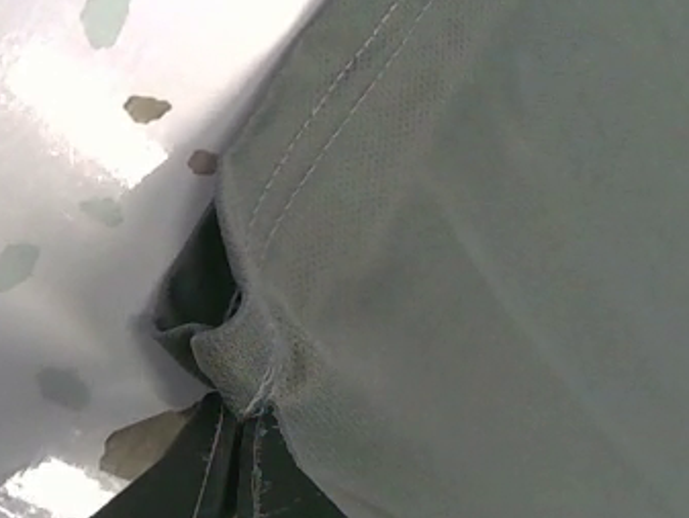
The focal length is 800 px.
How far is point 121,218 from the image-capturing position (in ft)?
0.49

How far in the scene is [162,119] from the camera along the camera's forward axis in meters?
0.15

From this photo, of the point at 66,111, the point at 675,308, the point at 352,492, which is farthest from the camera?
the point at 675,308

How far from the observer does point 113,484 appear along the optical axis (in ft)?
0.52

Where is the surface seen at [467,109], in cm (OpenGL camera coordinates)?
(2.8, 3.5, -18.8)

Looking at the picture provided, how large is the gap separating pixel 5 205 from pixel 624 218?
0.532ft

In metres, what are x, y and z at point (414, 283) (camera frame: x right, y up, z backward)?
(0.016, -0.006, -0.190)

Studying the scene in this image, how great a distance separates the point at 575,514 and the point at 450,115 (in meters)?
0.13

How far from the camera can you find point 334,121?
0.558ft

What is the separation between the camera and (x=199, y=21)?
0.15 metres

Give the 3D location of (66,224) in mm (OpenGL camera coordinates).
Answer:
(-51, 6, -144)

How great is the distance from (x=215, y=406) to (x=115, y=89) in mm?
61

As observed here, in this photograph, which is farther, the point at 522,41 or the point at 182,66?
the point at 522,41

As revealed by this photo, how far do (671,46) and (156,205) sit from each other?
0.493ft

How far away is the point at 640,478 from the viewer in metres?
0.25

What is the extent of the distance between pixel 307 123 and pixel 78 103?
4.8 centimetres

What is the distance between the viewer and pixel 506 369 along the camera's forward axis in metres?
0.21

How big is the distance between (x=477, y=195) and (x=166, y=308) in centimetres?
8.1

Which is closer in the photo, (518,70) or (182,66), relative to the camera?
(182,66)

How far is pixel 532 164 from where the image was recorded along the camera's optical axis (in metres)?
0.20

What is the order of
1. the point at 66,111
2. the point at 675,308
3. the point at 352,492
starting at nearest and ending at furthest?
the point at 66,111 → the point at 352,492 → the point at 675,308

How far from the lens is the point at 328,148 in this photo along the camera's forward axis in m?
0.17

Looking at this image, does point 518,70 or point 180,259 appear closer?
point 180,259
